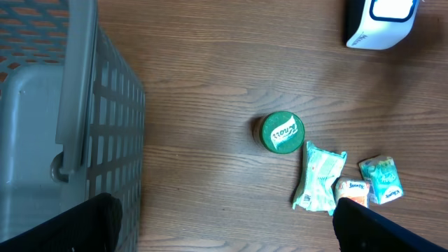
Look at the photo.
To reach the green-lidded jar, what x, y, z offset in cm should be added to the fingertip position? Axes are the camera's: x right, y down, z forward.
Answer: (8.1, -2.9, 24.0)
